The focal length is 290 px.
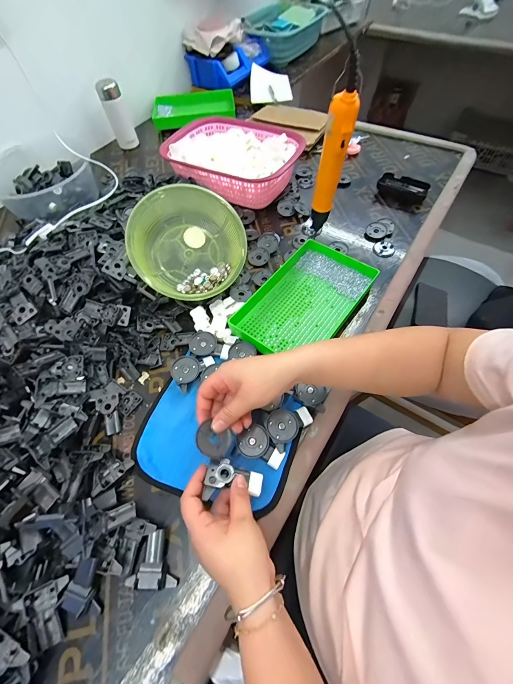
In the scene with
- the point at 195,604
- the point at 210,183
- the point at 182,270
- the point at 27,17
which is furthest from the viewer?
the point at 27,17

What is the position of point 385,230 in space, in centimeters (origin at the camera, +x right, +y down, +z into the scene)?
(26.7, -23.1, 60.0)

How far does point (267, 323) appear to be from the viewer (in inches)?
19.24

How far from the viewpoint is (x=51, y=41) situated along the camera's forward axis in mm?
1142

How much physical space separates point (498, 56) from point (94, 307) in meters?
1.561

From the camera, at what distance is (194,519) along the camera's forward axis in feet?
0.943

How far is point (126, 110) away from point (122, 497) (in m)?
0.923

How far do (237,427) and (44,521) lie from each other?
0.238 m

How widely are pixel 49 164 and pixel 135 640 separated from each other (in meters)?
0.947

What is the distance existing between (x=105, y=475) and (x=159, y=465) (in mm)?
69

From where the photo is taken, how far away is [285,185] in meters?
0.665

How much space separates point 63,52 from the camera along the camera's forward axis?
1167 millimetres

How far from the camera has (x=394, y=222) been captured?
2.016 ft

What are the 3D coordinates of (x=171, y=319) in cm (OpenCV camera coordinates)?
(-14.9, -4.0, 50.7)

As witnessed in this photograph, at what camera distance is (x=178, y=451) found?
39.9 centimetres

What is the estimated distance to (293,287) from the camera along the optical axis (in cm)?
52.8

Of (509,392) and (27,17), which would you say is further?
(27,17)

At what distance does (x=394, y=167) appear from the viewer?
71.9cm

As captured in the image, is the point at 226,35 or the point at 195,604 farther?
the point at 226,35

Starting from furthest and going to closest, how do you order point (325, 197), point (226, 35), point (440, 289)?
point (226, 35), point (440, 289), point (325, 197)

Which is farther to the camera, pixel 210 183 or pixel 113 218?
pixel 210 183

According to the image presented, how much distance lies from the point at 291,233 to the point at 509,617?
0.602 meters

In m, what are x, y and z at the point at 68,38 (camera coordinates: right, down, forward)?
(-0.728, -1.176, 1.125)
